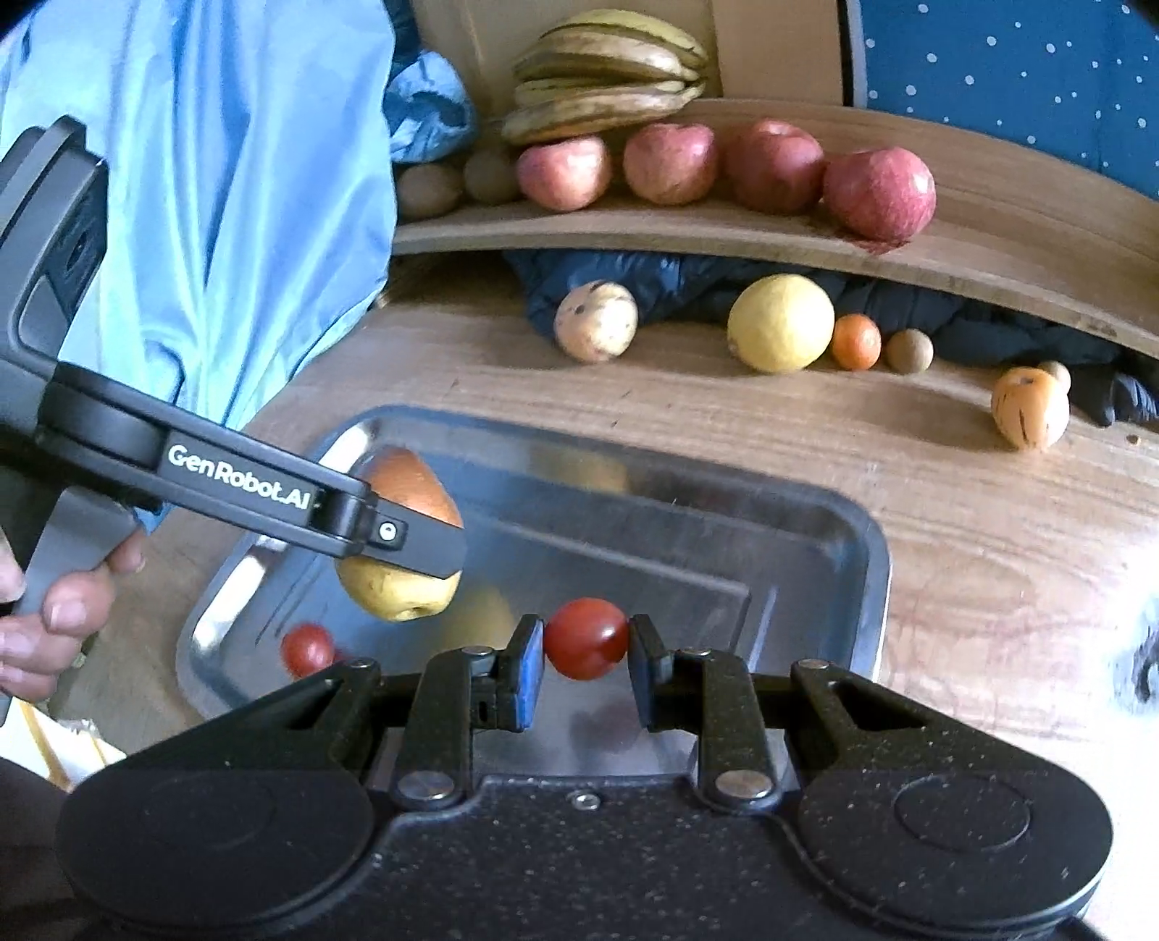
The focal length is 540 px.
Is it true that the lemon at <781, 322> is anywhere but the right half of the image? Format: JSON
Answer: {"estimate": "no"}
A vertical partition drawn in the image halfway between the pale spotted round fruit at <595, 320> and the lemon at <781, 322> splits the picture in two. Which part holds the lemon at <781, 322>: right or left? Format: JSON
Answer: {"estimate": "right"}
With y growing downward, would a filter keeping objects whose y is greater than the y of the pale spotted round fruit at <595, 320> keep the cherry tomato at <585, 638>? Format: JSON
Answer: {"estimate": "yes"}
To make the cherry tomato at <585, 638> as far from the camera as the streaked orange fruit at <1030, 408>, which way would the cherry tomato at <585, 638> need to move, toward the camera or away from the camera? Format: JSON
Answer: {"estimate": "away from the camera"}
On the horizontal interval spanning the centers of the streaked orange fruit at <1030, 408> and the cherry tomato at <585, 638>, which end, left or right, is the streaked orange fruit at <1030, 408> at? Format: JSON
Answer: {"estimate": "right"}
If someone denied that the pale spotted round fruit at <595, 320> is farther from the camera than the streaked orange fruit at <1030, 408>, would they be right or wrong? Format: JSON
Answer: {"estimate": "wrong"}
